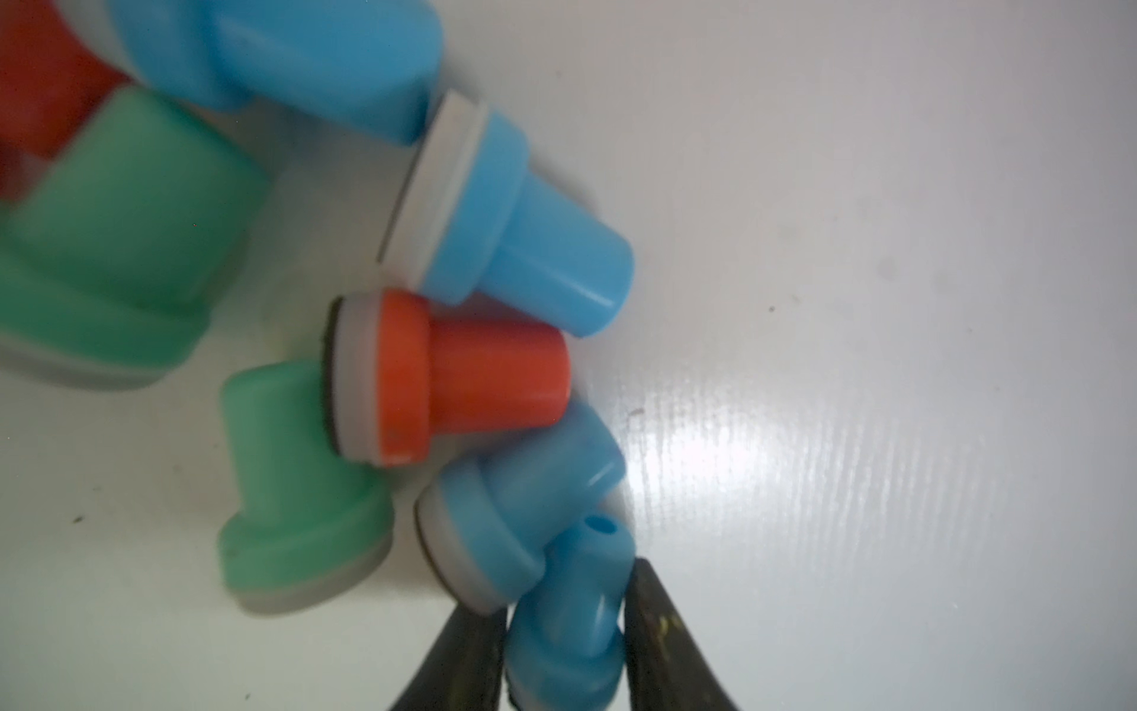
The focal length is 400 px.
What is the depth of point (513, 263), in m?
0.056
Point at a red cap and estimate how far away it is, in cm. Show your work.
Pixel: (456, 376)
Edges: (325, 378), (570, 378)
Size in pixels = 570 - 325 = 245 px
Real size ≈ 3.6 cm
Distance from the camera = focal length * real size / size in pixels = 400 * 3.6 / 245 = 5.9 cm
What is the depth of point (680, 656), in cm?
6.5
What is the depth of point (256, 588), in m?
0.060
